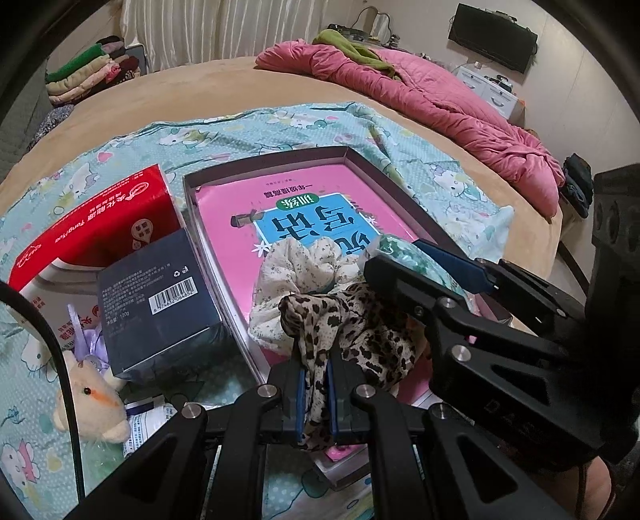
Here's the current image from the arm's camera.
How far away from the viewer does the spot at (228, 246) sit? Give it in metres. 0.213 m.
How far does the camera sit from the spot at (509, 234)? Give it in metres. 0.326 m.
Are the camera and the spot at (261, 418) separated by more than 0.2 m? No.
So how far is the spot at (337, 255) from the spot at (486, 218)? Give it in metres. 0.312 m.
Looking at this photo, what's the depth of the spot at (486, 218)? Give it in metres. 0.326 m.
